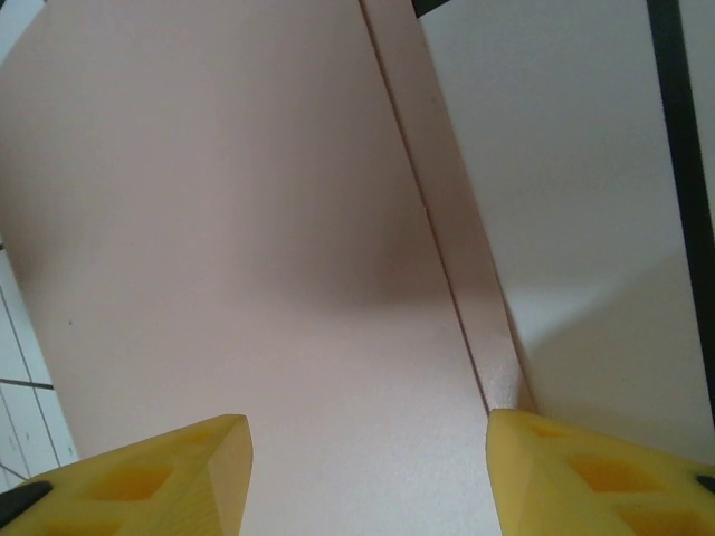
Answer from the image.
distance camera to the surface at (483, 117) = 8.8 cm
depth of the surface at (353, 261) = 11.6 cm
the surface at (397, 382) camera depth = 11.7 cm
